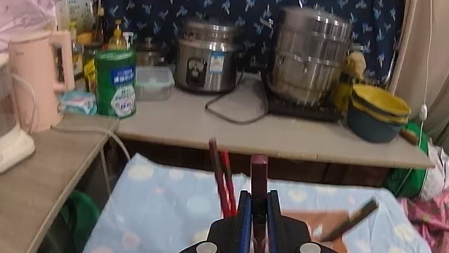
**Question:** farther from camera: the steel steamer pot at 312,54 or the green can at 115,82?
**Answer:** The steel steamer pot

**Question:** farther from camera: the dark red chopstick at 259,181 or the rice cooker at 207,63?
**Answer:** The rice cooker

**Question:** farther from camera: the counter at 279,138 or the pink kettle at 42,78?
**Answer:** The counter

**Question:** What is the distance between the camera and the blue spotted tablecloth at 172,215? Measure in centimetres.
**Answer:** 45.9 centimetres

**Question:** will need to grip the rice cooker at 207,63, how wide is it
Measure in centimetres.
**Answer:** 21.9 centimetres

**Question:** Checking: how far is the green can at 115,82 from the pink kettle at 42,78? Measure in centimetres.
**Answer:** 21.3 centimetres

